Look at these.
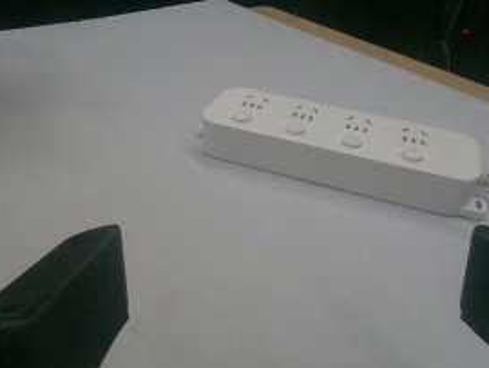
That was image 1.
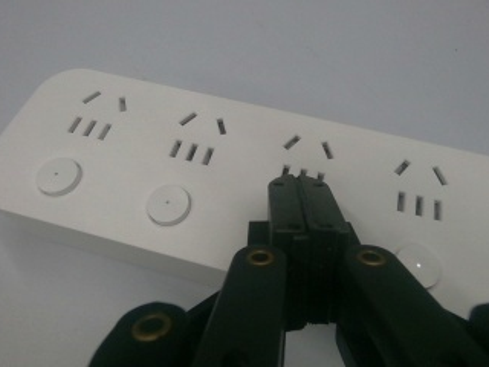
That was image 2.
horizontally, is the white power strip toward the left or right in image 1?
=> right
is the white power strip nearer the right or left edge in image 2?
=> left
